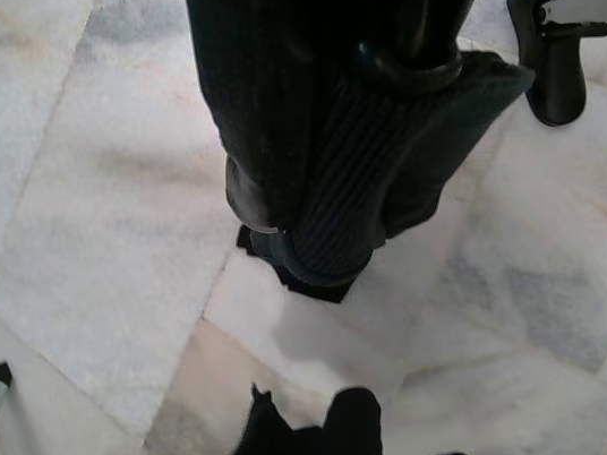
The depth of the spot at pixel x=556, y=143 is 55 centimetres.
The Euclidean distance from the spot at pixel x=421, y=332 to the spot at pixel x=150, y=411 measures 38 centimetres.
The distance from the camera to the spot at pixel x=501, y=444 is 56 centimetres.
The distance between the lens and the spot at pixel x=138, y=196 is 59 centimetres.
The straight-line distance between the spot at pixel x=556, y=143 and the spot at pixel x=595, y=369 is 28 centimetres.
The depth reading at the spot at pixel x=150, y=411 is 60 centimetres.
